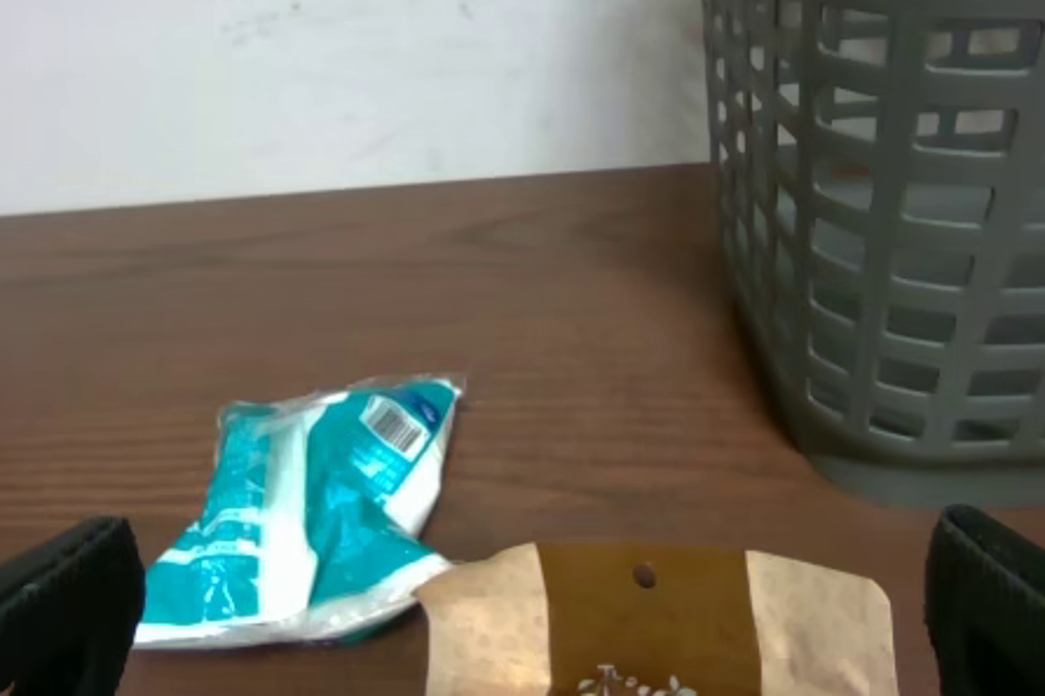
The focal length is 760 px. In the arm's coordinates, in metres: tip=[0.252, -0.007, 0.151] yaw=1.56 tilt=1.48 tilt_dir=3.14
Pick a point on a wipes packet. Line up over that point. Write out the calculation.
Wipes packet: at (298, 563)
Going straight down, the gripper lands: below the image
Error right in the image ~ -0.079 m
Error up in the image ~ 0.108 m
Image right, in the arm's axes = (cos(yaw), sin(yaw)) = (cos(1.56), sin(1.56)) = (0.011, 1.000)
Image up, in the arm's axes = (-sin(yaw), cos(yaw)) = (-1.000, 0.011)
Move = error right * image right + error up * image up = -0.079 * (0.011, 1.000) + 0.108 * (-1.000, 0.011) = (-0.109, -0.078) m
New position = tip + move = (0.252, -0.007) + (-0.109, -0.078) = (0.143, -0.085) m
Distance to move = sqrt((-0.109)**2 + (-0.078)**2) = 0.134 m
Lined up to begin with (within 0.02 m)? 0.134 >= 0.02, so no
